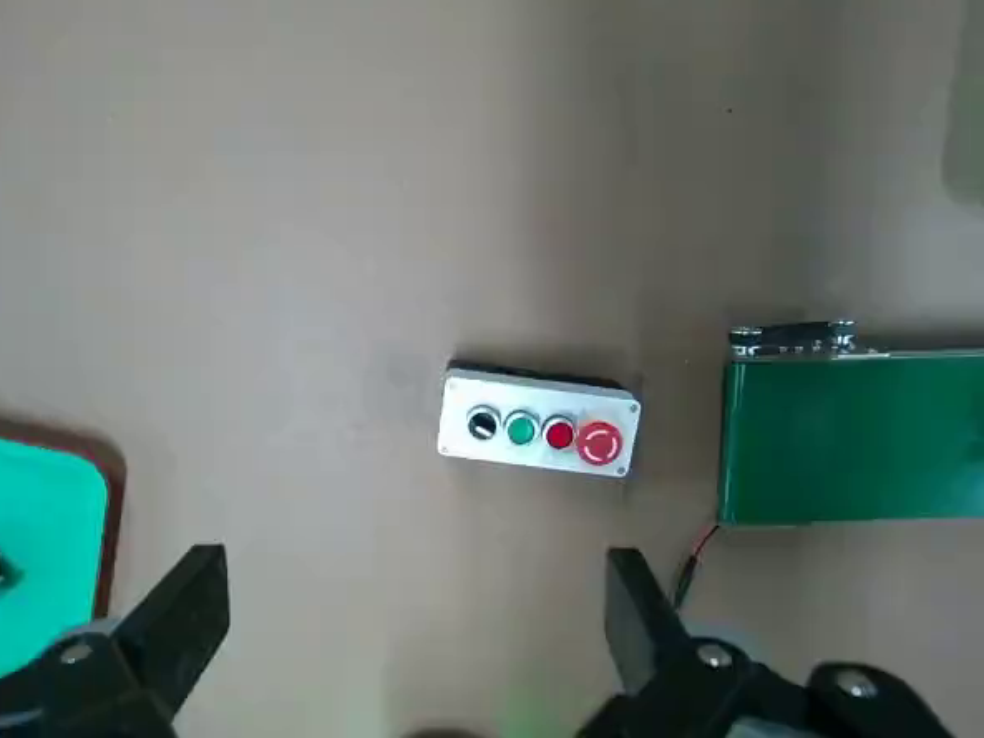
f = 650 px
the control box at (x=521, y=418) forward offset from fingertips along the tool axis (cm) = 39
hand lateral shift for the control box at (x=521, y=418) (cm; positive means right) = +6
